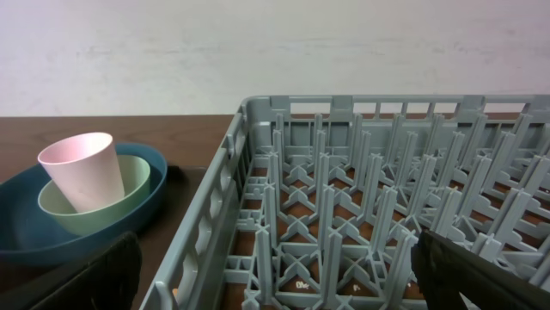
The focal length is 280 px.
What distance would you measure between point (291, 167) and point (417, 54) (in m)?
0.337

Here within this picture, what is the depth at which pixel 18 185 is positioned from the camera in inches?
13.61

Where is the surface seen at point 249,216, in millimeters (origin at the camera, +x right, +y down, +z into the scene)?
(-26, 73, 324)

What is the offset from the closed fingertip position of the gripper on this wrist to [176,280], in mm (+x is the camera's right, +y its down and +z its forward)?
(-60, 44, 79)

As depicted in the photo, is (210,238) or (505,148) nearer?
(210,238)

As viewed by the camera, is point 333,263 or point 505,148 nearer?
point 333,263

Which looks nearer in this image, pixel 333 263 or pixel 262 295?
pixel 333 263

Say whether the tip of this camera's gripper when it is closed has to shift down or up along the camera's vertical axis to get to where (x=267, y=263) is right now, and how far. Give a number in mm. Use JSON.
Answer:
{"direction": "down", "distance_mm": 51}

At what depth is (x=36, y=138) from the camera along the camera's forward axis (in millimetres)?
562

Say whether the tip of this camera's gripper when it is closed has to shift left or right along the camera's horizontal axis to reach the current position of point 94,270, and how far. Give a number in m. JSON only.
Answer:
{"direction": "left", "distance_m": 0.046}

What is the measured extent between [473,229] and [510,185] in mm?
119

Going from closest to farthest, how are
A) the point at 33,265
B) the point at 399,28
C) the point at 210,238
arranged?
the point at 210,238, the point at 33,265, the point at 399,28

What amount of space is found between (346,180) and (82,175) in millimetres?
319

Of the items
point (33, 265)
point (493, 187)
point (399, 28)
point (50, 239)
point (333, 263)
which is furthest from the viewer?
point (399, 28)

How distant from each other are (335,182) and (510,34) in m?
0.429

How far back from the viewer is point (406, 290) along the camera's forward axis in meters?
0.249

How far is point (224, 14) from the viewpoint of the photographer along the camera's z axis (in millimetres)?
516

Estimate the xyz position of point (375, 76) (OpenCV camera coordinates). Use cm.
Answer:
(20.4, -15.2, 54.6)

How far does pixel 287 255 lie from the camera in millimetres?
270

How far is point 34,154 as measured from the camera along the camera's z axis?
1.658ft

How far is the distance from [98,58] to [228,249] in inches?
20.98

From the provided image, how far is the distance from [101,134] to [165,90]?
28.8cm

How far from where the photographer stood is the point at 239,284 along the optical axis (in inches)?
10.44

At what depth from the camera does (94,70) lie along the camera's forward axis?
1.955 ft

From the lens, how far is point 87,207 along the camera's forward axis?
325 millimetres

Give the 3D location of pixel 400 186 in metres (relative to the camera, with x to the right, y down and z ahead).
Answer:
(0.166, 0.042, 0.361)

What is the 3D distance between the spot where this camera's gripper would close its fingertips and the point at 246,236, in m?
0.228
